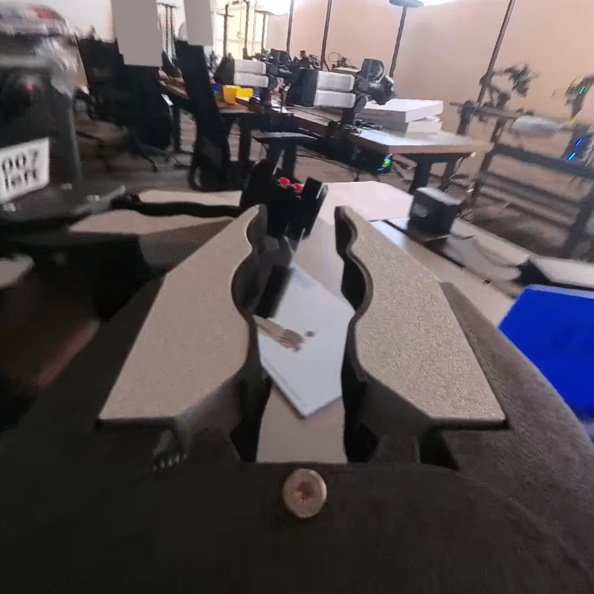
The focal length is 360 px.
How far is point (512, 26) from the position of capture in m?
2.798

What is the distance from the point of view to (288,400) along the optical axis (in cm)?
29.6

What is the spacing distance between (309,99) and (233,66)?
651 millimetres

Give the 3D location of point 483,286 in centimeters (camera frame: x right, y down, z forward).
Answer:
(24.9, -1.9, 48.6)

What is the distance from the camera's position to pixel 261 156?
3600mm

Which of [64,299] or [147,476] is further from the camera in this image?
[64,299]

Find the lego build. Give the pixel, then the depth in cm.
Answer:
(287, 207), 17.1 cm

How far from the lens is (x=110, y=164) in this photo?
3.137 meters

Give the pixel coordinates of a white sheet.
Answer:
(308, 363)

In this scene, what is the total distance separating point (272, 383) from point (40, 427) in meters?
0.245

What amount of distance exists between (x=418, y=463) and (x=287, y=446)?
0.217 metres

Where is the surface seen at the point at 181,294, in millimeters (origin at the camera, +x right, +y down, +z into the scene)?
(-28, -2, 91)

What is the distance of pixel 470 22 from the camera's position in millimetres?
3375

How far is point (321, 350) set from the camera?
344 mm

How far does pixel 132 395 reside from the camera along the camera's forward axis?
7.1 cm

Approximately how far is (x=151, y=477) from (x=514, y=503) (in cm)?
5.1

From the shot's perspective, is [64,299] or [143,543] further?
[64,299]

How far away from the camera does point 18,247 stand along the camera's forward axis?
6.91 inches
